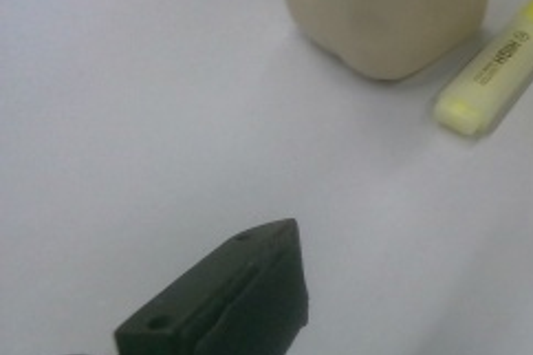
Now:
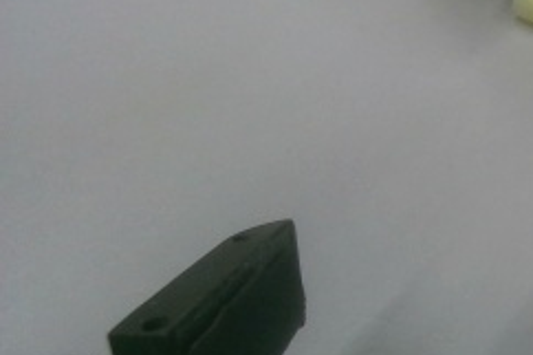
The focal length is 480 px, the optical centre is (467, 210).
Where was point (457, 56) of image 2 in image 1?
[382, 169]
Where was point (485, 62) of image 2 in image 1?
[410, 175]
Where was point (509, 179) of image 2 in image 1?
[435, 305]
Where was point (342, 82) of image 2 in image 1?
[271, 207]
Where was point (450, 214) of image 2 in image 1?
[381, 349]
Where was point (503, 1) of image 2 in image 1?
[426, 102]
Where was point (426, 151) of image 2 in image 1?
[356, 280]
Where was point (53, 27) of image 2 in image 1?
out of view
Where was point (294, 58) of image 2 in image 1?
[221, 182]
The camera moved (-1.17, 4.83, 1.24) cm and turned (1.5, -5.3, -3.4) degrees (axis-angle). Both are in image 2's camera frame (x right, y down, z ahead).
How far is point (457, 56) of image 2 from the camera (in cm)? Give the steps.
Same point in image 1: (382, 169)
Lens distortion: small
Corrected for the turn = (382, 169) rotated by (-1.5, 5.3, 3.4) degrees = (429, 178)
Shift in y = 178 - 56 = 122 px
Pixels from centre = 178 - 210 = -32 px
Depth = (focal length * move down - pixels from centre * move ahead) / shift = (480 * 4.83 - (-32) * 1.24) / 122 = (2318.4 - (-39.68)) / 122 = 2358.08 / 122 = 19.3 cm
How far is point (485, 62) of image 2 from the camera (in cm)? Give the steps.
Same point in image 1: (410, 175)
Lens distortion: small
Corrected for the turn = (410, 175) rotated by (-1.5, 5.3, 3.4) degrees = (456, 186)
Shift in y = 186 - 62 = 124 px
Pixels from centre = 186 - 210 = -24 px
Depth = (focal length * move down - pixels from centre * move ahead) / shift = (480 * 4.83 - (-24) * 1.24) / 124 = (2318.4 - (-29.76)) / 124 = 2348.16 / 124 = 18.9 cm
